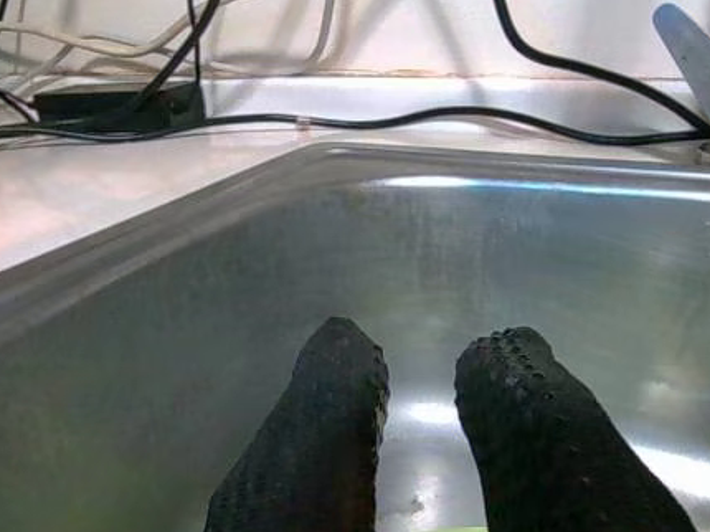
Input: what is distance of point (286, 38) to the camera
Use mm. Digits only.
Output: 537
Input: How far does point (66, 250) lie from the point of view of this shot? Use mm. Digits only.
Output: 300
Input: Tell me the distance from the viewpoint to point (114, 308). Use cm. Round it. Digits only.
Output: 28
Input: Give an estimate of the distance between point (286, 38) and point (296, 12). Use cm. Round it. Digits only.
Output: 2
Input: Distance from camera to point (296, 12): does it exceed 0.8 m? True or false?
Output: False.
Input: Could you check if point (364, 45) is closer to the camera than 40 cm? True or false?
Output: False.
